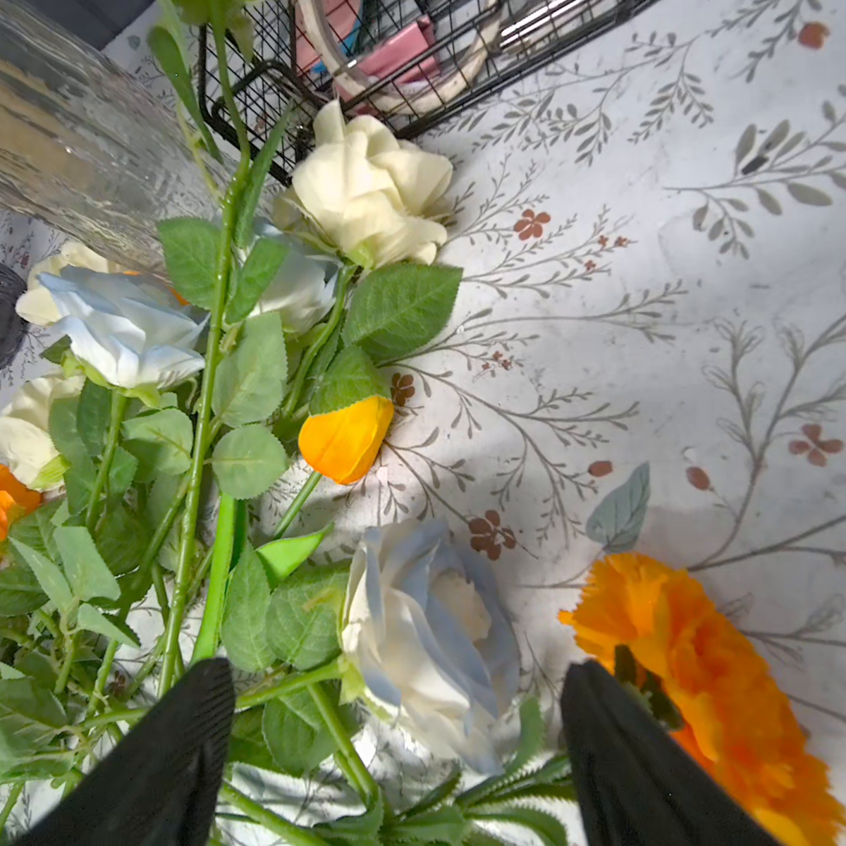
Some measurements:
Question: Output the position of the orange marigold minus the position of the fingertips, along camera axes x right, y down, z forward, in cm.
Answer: (7.4, 0.7, 2.4)

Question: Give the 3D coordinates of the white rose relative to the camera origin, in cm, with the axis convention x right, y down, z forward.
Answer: (0.8, 6.1, 14.9)

